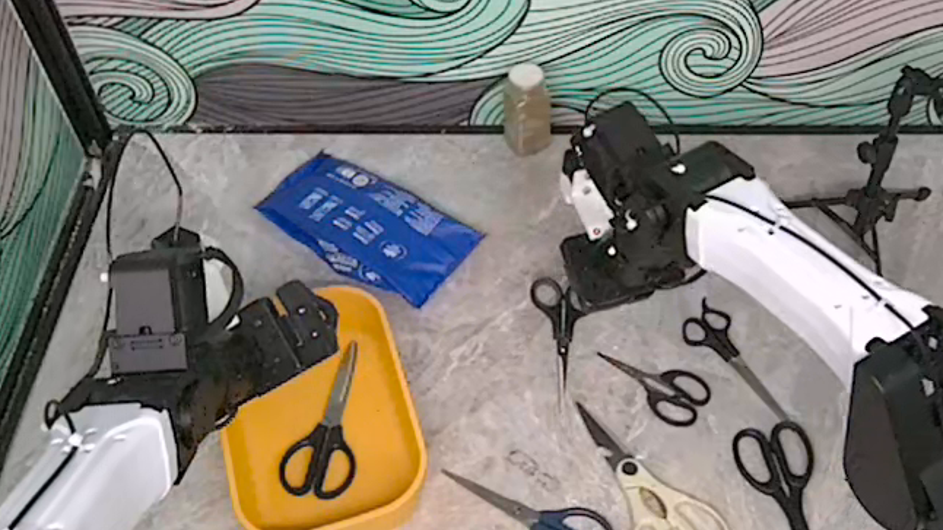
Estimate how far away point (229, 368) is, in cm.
77.3
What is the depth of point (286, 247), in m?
1.131
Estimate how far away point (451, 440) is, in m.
0.986
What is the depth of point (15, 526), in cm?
50.1
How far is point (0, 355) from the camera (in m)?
1.077
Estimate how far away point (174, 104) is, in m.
1.254
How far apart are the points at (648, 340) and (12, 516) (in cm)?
64.9
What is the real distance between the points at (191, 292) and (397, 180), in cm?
47.8
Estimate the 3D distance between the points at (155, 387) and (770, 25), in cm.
78.3
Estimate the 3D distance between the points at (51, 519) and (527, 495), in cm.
50.1
